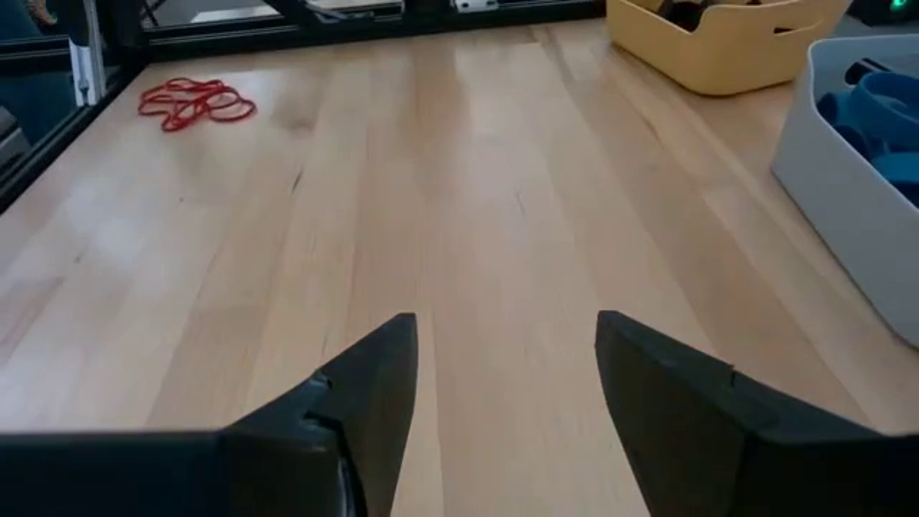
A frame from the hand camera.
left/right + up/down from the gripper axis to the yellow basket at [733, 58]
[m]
The gripper should go 0.21m right and 0.08m up.
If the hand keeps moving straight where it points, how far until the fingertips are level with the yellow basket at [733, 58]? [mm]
Approximately 319mm.
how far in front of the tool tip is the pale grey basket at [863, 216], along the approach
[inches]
Approx. 6in.
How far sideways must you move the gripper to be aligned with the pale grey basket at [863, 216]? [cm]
From here, 20cm right.
